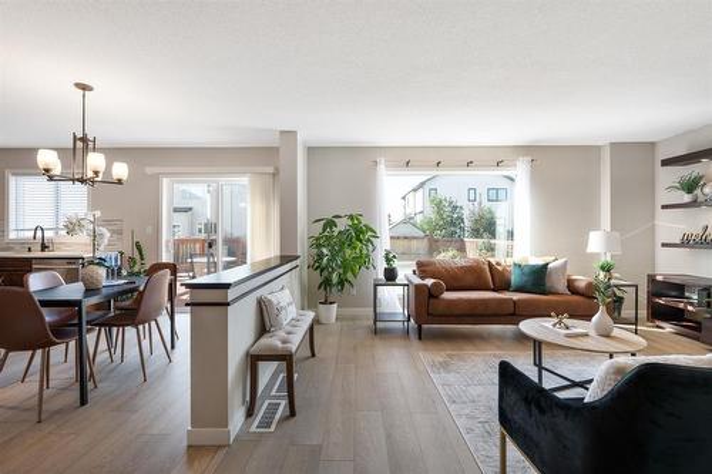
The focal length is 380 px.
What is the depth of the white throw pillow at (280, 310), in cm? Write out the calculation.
Edges: (262, 315), (295, 302)
Actual span ≈ 27.4 cm
Span in the image = √((295 - 262)² + (315 - 302)²) = 35 px
Distance = focal length · actual span / span in the image = 380 · 27.4 / 35 = 297.5 cm
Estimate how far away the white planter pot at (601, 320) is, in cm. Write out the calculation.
Edges: (601, 304), (601, 336)
Actual span ≈ 23.5 cm
Span in the image = 336 - 304 = 32 px
Distance = focal length · actual span / span in the image = 380 · 23.5 / 32 = 279.1 cm
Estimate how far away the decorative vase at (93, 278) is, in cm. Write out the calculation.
Edges: (80, 277), (105, 277)
Actual span ≈ 21.3 cm
Span in the image = 105 - 80 = 25 px
Distance = focal length · actual span / span in the image = 380 · 21.3 / 25 = 323.8 cm
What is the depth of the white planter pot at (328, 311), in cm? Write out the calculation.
Edges: (327, 303), (327, 324)
Actual span ≈ 28.4 cm
Span in the image = 324 - 303 = 21 px
Distance = focal length · actual span / span in the image = 380 · 28.4 / 21 = 513.9 cm
